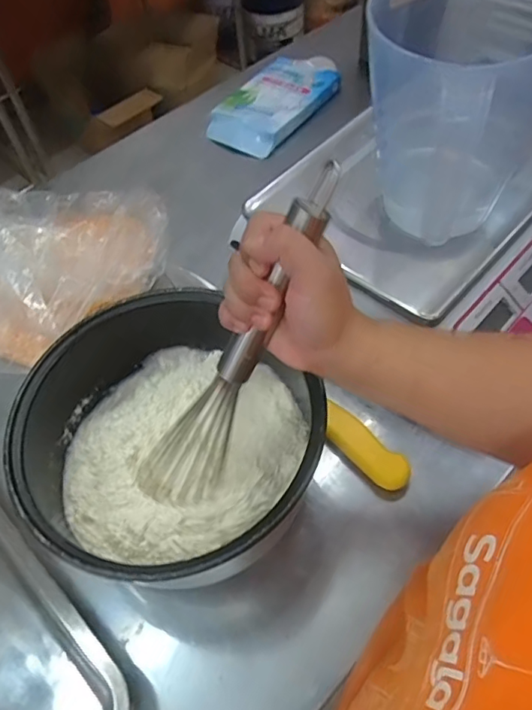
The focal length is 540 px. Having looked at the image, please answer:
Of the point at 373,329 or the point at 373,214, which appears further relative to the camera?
the point at 373,214

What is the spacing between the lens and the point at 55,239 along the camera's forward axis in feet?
1.73

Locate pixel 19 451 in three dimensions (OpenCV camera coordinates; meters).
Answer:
(-0.179, 0.070, 0.390)

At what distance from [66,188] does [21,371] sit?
30.6cm

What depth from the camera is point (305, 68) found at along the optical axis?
0.85 metres

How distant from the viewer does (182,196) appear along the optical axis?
0.73 m

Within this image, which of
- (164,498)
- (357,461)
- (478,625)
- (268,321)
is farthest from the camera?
(357,461)

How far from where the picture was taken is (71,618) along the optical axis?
1.306ft

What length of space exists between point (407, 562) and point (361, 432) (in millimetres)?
115

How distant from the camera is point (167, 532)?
1.355 ft

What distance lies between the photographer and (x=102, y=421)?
0.49 metres

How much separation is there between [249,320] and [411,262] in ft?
0.77

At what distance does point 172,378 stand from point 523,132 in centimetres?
42.1

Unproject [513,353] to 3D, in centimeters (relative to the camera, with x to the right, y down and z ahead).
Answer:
(15.7, -0.1, 34.0)

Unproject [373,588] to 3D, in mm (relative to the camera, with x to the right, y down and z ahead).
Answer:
(87, 190, 439)

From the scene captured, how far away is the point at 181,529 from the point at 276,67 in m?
0.74

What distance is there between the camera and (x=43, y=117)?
1.85 meters

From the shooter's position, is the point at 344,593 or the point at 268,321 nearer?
the point at 268,321

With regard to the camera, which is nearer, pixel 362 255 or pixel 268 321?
pixel 268 321

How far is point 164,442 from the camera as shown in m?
0.47

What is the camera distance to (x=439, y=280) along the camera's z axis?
51.1 centimetres

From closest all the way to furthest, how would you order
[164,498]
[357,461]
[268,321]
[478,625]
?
1. [478,625]
2. [268,321]
3. [164,498]
4. [357,461]

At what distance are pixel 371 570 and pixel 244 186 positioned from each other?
1.747ft
